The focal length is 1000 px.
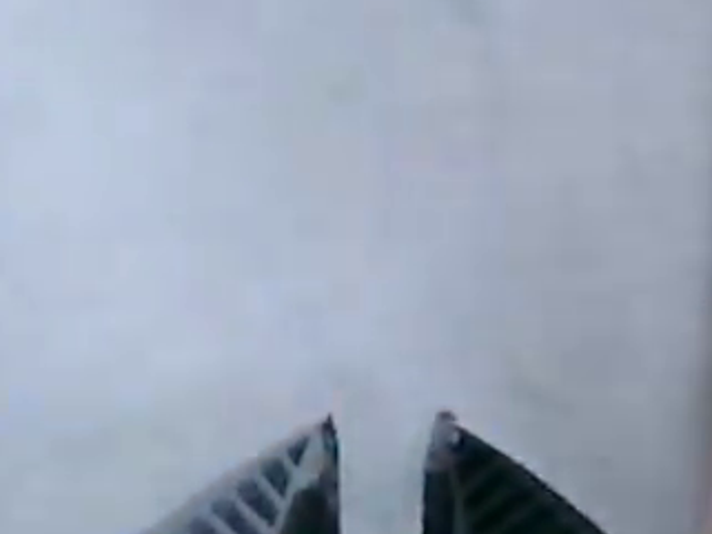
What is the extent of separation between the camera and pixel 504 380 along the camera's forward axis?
0.133m

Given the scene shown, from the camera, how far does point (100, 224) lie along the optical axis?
14.1 cm

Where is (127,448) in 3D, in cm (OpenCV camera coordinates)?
(-3.3, 2.6, 14.5)

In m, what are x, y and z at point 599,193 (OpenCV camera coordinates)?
(0.031, -0.009, 0.127)

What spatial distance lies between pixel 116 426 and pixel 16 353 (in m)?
0.018

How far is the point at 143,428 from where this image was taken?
14.4 cm

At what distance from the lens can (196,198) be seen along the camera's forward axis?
0.138 m

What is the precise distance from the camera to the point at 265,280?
5.42 inches

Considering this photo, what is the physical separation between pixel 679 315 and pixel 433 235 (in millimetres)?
34

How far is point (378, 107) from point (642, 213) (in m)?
0.037

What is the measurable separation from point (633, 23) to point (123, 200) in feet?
0.234

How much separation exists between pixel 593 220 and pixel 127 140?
0.208 feet

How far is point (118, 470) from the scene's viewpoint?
0.477ft

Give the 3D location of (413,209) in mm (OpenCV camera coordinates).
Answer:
(8, -8, 132)

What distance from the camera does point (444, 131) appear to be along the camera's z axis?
0.130 m

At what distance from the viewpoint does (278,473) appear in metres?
0.116

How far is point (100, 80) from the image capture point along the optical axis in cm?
13.8

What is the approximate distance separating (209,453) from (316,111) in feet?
0.165
